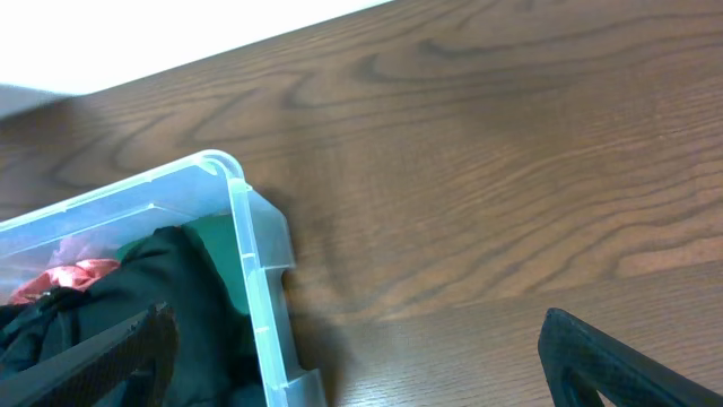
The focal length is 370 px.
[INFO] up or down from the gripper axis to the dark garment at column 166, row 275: down
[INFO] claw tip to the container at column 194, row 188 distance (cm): 27.2
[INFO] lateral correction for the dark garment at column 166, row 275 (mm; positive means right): -172
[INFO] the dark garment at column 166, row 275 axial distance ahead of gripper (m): 0.196
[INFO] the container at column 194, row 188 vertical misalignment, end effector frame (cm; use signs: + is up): -5.1
